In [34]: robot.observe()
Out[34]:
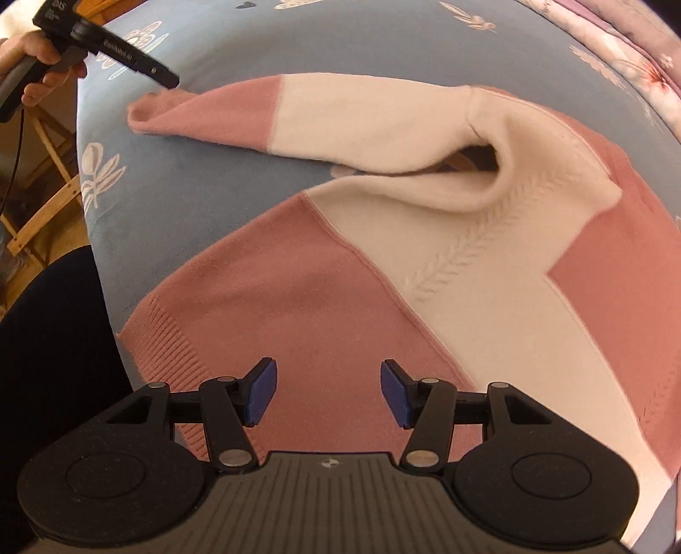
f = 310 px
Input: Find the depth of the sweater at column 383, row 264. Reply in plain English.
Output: The depth is 8.3in.
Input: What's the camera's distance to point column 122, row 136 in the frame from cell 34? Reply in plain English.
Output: About 10.6in.
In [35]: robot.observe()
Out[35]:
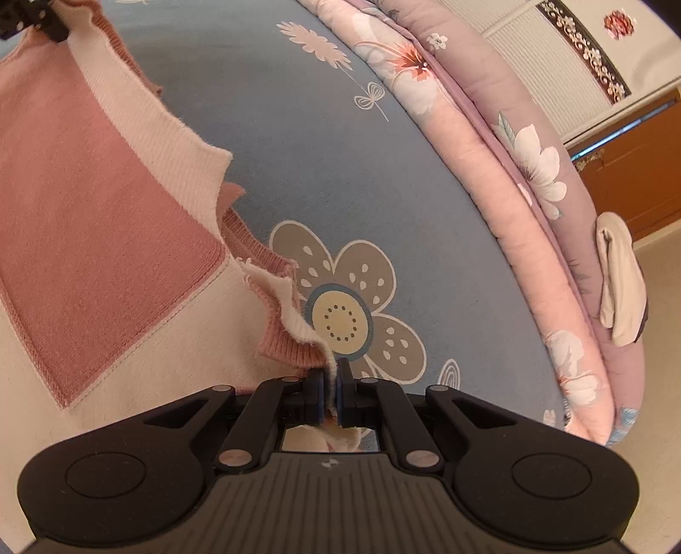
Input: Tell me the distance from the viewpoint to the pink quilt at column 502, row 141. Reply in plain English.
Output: The pink quilt at column 502, row 141 sits about 16.8in away.
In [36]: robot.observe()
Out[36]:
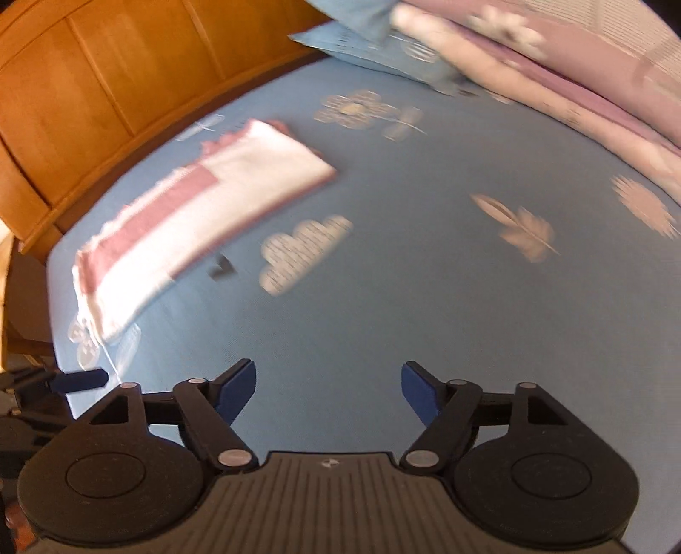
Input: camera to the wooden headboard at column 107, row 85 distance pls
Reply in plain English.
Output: 18.0in or so.
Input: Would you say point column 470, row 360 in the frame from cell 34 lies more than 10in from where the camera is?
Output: no
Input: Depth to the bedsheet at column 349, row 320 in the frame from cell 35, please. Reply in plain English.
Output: Its depth is about 10.2in.
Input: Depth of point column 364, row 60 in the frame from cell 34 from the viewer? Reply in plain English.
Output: The camera is 11.4in from point column 364, row 60 in the frame from cell 34.
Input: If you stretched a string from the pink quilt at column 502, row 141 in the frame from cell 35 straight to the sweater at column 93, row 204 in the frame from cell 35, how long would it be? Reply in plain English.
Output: Around 21.6in, point to point.
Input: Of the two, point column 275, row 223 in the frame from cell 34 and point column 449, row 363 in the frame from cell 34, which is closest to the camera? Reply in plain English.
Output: Pretty sure it's point column 449, row 363 in the frame from cell 34.
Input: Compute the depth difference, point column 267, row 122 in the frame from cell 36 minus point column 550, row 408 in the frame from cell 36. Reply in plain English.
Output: 19.4in more distance.
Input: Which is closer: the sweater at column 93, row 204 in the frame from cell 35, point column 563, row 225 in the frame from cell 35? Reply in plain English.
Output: It's the sweater at column 93, row 204 in the frame from cell 35.
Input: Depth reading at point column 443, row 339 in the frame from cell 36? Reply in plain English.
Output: 11.5in from the camera.
